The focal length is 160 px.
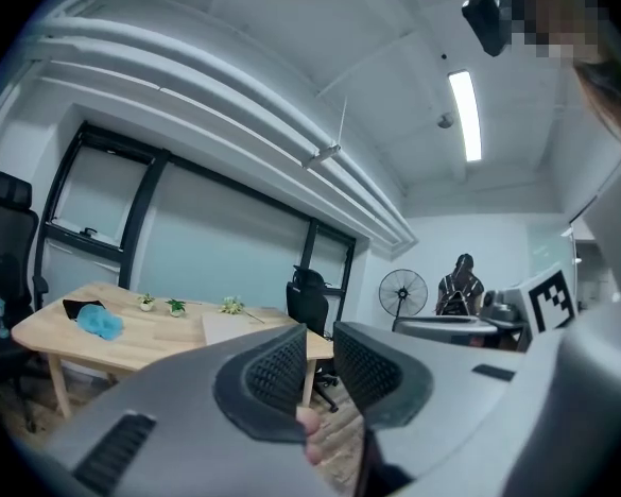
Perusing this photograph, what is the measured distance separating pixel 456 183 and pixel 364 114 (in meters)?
2.071

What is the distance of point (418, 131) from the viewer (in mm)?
1655

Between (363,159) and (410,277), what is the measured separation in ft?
6.342

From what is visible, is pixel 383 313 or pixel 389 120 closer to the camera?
pixel 389 120

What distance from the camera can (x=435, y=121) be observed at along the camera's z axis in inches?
55.17

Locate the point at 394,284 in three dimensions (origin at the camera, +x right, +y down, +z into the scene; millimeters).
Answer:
(1350, 585, 2366)

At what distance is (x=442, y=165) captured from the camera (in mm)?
2050

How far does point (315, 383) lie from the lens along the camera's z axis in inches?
41.66

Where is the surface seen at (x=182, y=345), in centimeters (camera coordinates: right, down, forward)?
(-50.1, 38.0, 47.6)

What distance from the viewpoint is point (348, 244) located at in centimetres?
241.1

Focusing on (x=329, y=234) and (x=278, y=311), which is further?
(x=329, y=234)

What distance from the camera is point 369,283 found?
2.354 metres

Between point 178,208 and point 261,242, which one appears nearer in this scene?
point 178,208

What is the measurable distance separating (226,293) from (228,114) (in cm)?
145.7

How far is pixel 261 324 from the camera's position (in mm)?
932

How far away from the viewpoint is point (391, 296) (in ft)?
7.757

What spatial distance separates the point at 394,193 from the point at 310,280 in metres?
2.554
